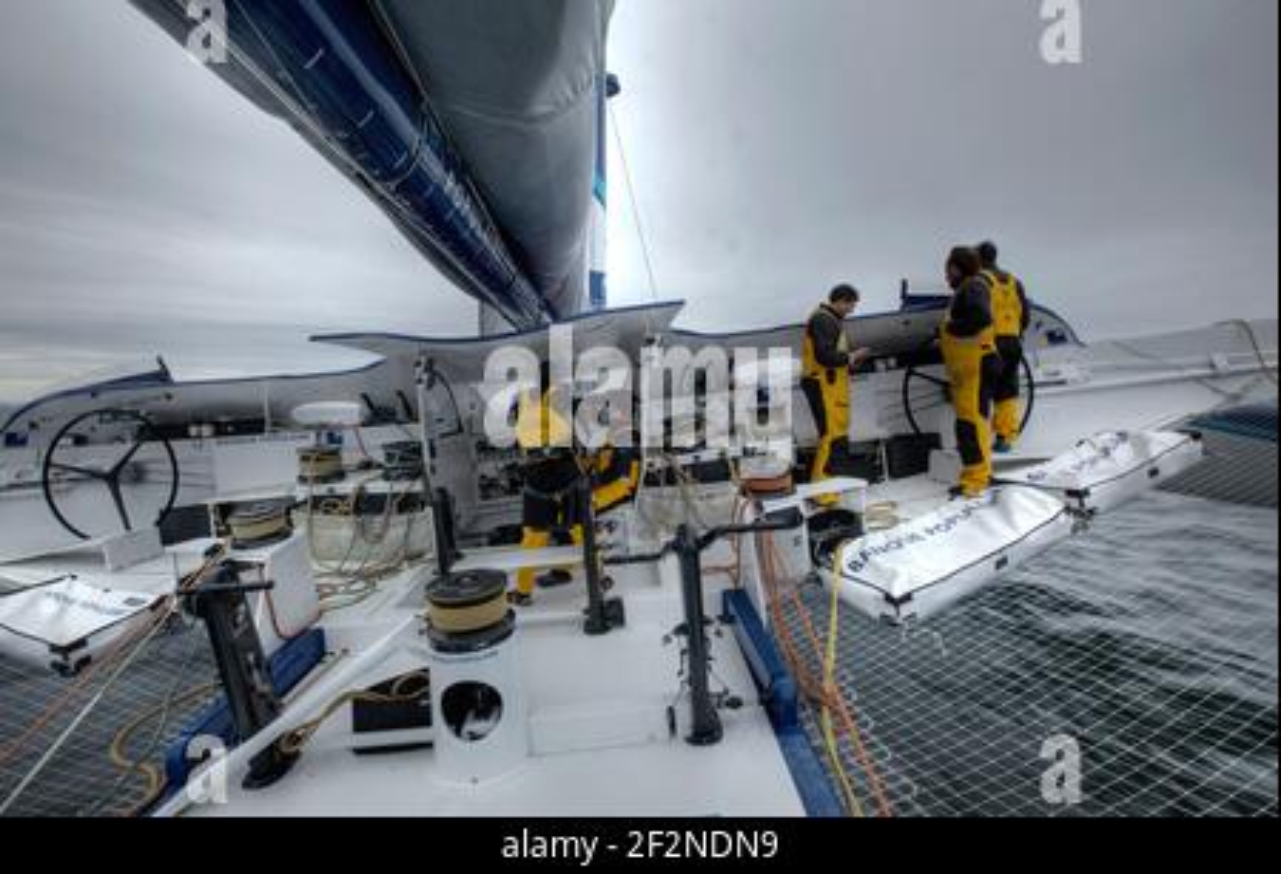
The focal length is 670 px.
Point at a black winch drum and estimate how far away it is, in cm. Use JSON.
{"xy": [468, 610], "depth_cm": 256.7}
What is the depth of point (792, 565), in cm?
399.6
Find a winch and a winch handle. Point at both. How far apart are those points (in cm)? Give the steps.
Winch: pixel (476, 678), depth ≈ 258.1 cm
Winch handle: pixel (752, 528), depth ≈ 257.4 cm
Gap in the image plane ≈ 121.5 cm
Depth gap = 258.1 - 257.4 = 0.7 cm
Distance = sqrt(gap in the image plane^2 + depth gap^2) = sqrt(121.5^2 + 0.7^2) = 121.5 cm
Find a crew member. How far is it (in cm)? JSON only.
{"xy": [969, 365], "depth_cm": 488.8}
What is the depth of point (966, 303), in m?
4.724
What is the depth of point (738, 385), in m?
5.867
